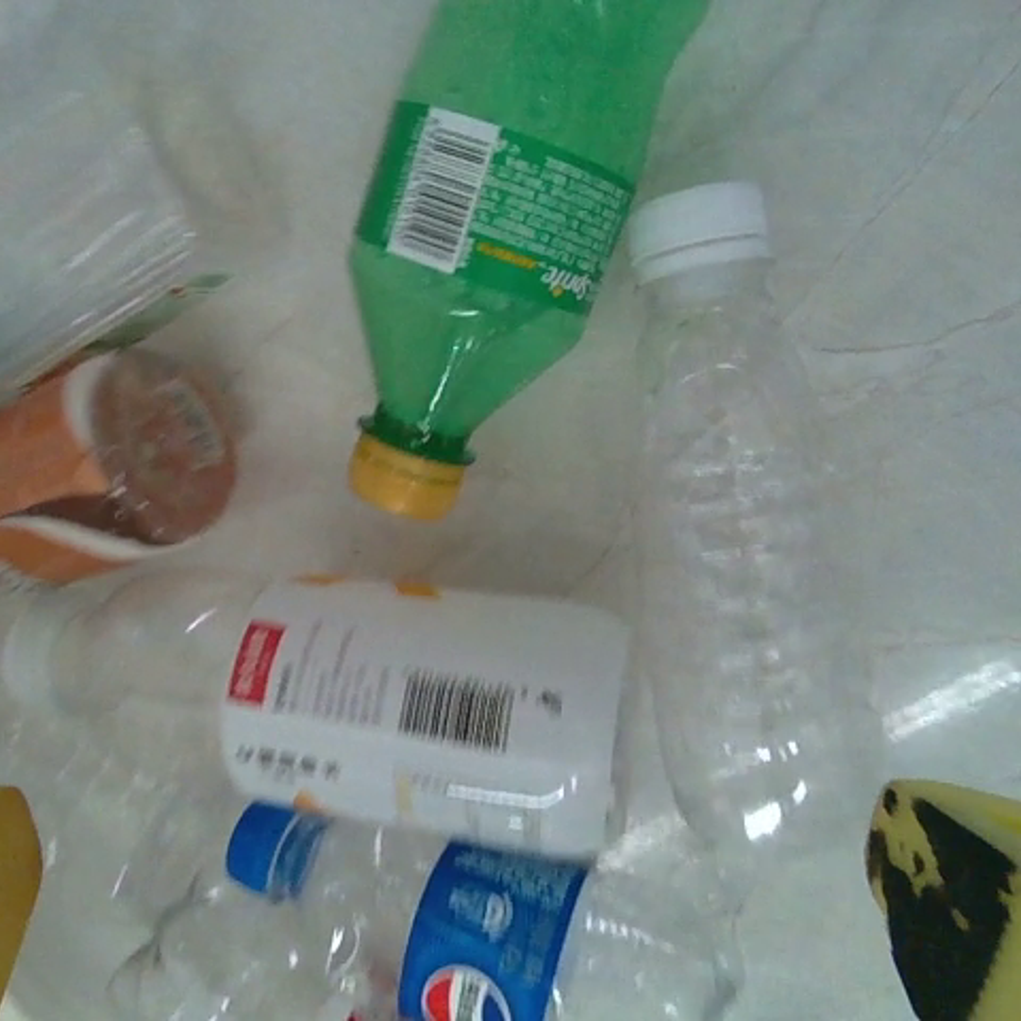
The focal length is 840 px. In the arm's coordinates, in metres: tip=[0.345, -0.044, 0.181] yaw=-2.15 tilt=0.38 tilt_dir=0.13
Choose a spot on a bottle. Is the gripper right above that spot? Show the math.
Bottle: pixel (505, 175)
Spot straight below the gripper: (587, 540)
Gap right in the picture ≈ -0.013 m
Gap up in the picture ≈ 0.091 m
Picture right, in the arm's axes = (cos(yaw), sin(yaw)) = (cos(-2.15), sin(-2.15)) = (-0.547, -0.837)
Picture up, in the arm's axes = (-sin(yaw), cos(yaw)) = (0.837, -0.547)
Move = gap right × picture right + gap up × picture up = -0.013 × (-0.547, -0.837) + 0.091 × (0.837, -0.547) = (0.083, -0.039) m
Target = tip + move = (0.345, -0.044) + (0.083, -0.039) = (0.428, -0.083) m
Distance to move = √(0.083² + (-0.039)²) = 0.092 m
Lined up (within 0.02 m)? 0.092 ≥ 0.02, so no
